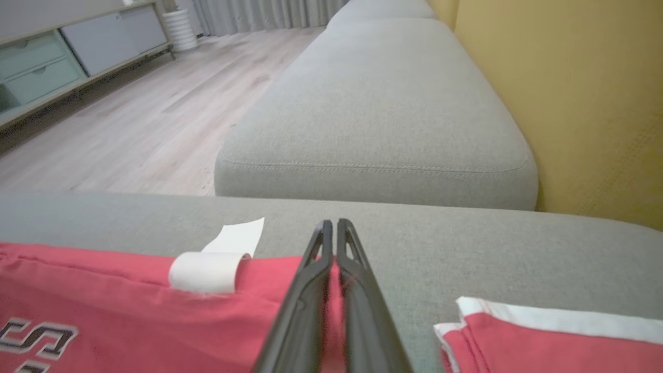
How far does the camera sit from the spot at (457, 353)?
The depth is 5.0 in.
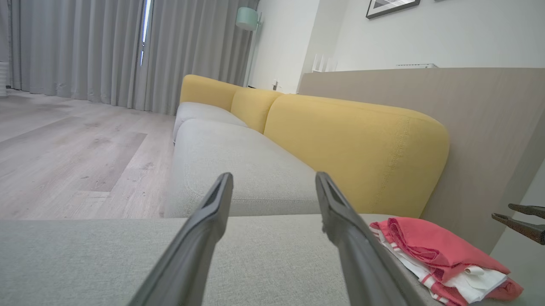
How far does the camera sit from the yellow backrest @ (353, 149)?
The depth is 31.5 in.
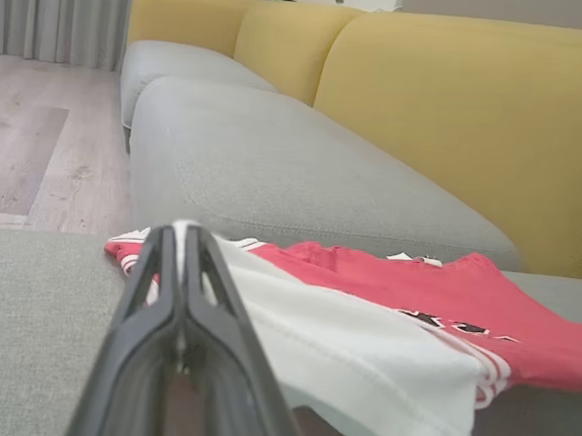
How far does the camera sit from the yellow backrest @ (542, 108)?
The depth is 36.6 in.
